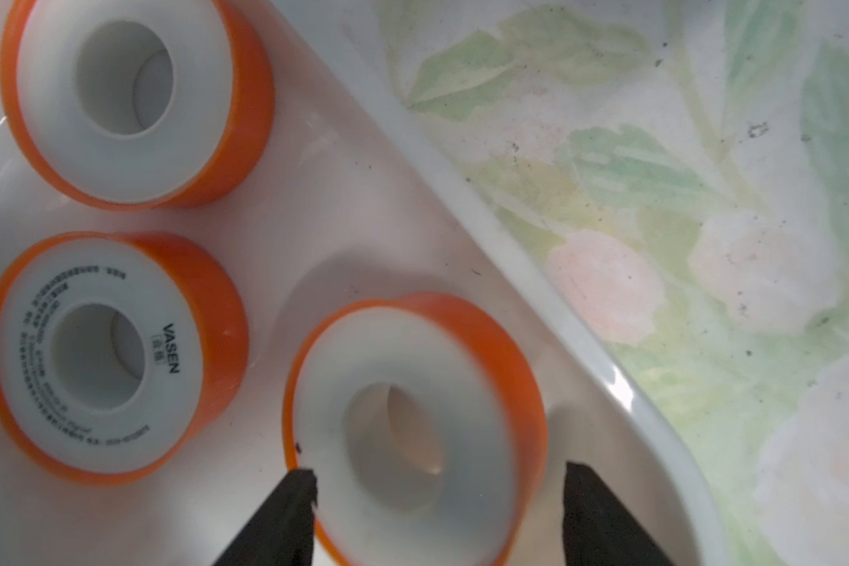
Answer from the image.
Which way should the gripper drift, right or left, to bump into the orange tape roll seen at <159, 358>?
Left
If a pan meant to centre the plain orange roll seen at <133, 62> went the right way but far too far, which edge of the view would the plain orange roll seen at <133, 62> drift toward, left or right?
Right
